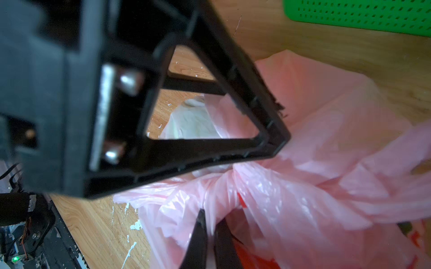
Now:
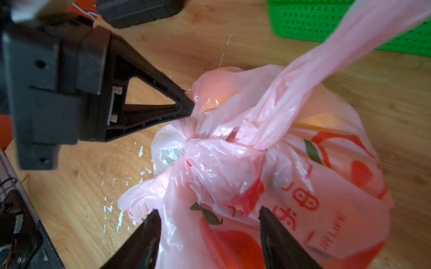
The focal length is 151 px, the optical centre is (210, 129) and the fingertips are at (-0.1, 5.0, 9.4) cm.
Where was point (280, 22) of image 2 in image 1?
[293, 3]
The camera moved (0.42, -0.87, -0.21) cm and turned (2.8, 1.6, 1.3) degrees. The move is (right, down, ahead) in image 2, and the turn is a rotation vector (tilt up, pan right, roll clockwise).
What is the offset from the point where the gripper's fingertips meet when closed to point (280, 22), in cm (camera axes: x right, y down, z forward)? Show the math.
Same point in image 1: (293, 3)
Lens distortion: small
Corrected for the turn = (293, 3) rotated by (-2.8, -1.6, -1.3) degrees = (282, 15)
Disparity in y = 15 - 22 = -7 px, too small to triangulate
Depth ~ 23.1 cm
Right of the camera ~ 10.7 cm
Down from the camera ~ -15.5 cm
Offset = (right, down, depth) - fingertips = (10.7, -15.5, 23.1) - (-0.1, 5.0, 9.4) = (10.8, -20.5, 13.7) cm
Is that point where the fingertips would close? no
